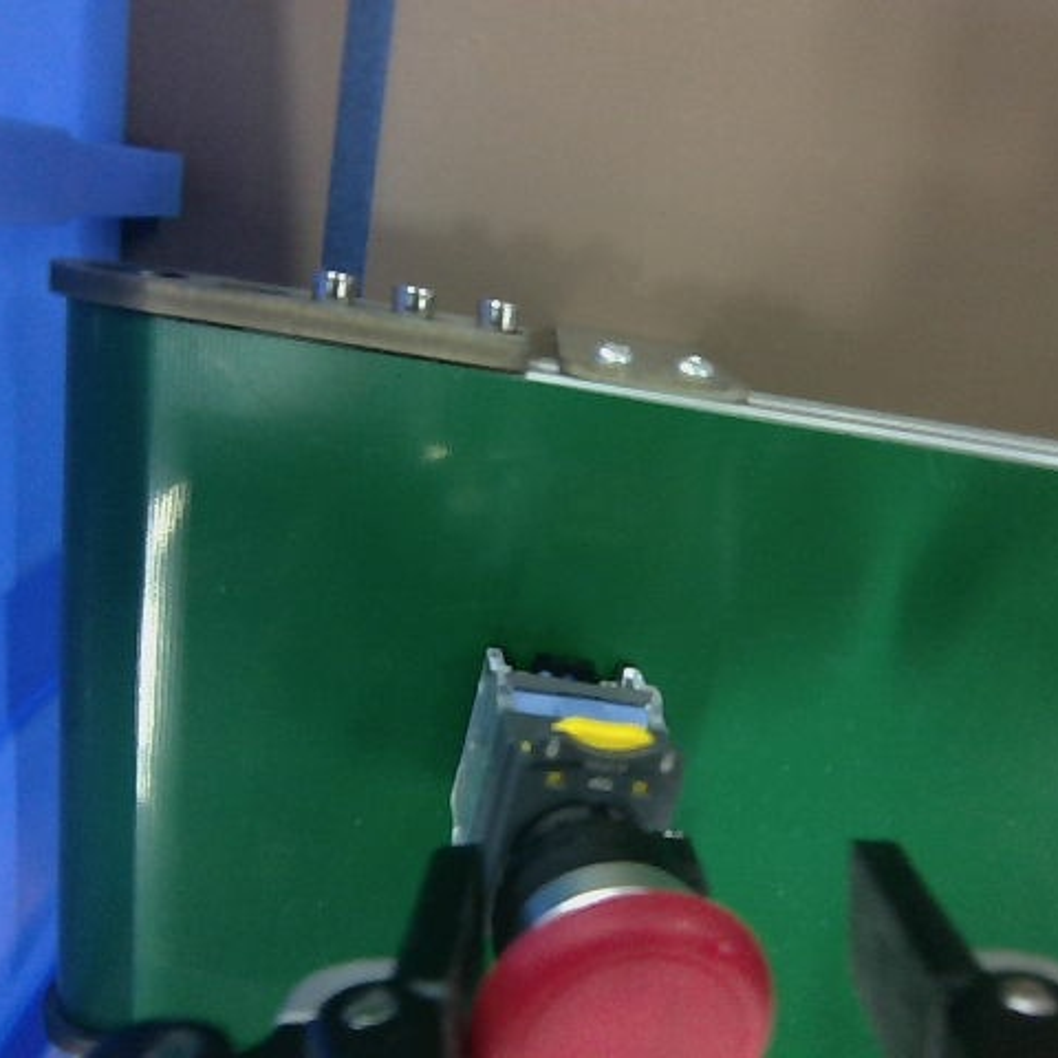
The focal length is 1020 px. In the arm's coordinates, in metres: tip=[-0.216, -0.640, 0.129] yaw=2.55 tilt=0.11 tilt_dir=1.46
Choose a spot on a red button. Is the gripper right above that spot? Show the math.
Red button: pixel (644, 975)
Spot straight below the gripper: (662, 899)
Gap right in the picture ≈ -0.005 m
Gap up in the picture ≈ 0.000 m
Picture right, in the arm's axes = (cos(yaw), sin(yaw)) = (cos(2.55), sin(2.55)) = (-0.830, 0.558)
Picture up, in the arm's axes = (-sin(yaw), cos(yaw)) = (-0.558, -0.830)
Move = gap right × picture right + gap up × picture up = -0.005 × (-0.830, 0.558) + 0.000 × (-0.558, -0.830) = (0.004, -0.003) m
New position = tip + move = (-0.216, -0.640) + (0.004, -0.003) = (-0.212, -0.643) m
Length of the move = √(0.004² + (-0.003)²) = 0.005 m
Lined up (within 0.02 m)? 0.005 < 0.02, so yes
